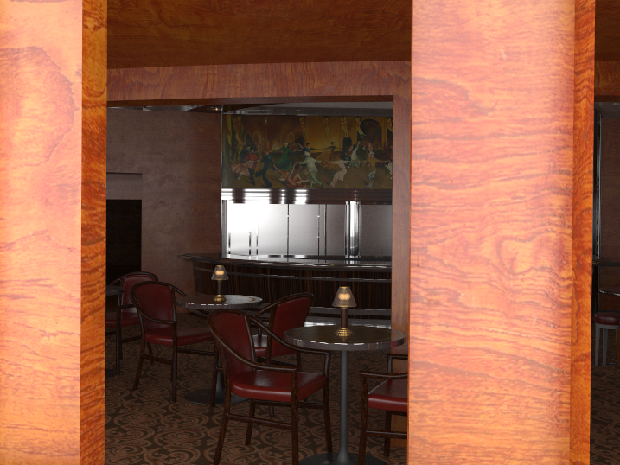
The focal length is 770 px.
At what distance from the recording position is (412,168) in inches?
79.4

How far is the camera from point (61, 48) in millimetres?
2130

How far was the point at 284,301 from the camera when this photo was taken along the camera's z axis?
5.11 metres

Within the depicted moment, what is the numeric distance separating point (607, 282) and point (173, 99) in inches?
447

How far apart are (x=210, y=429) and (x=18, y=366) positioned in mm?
2766

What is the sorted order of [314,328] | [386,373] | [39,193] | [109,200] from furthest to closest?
1. [109,200]
2. [314,328]
3. [386,373]
4. [39,193]

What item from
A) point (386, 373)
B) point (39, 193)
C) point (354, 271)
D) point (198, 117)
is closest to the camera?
point (39, 193)

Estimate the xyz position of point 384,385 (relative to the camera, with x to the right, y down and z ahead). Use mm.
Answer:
(394, 809, 4082)

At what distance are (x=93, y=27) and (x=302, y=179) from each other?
39.0ft

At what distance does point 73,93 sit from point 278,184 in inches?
463

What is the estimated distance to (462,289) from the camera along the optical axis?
2015 millimetres

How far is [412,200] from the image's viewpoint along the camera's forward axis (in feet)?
6.62

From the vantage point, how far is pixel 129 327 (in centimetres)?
1174

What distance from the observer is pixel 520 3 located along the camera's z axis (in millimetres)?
1986

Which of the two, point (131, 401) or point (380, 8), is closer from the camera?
point (380, 8)

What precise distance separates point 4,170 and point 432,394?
1.34 metres

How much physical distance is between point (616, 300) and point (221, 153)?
763 centimetres

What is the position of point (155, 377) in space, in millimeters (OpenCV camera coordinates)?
(-1275, 1193, 6314)

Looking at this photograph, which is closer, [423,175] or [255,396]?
[423,175]

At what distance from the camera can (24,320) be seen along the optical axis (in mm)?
2166

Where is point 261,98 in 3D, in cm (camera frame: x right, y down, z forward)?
(-29, -81, 464)

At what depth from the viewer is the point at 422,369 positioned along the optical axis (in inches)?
79.8
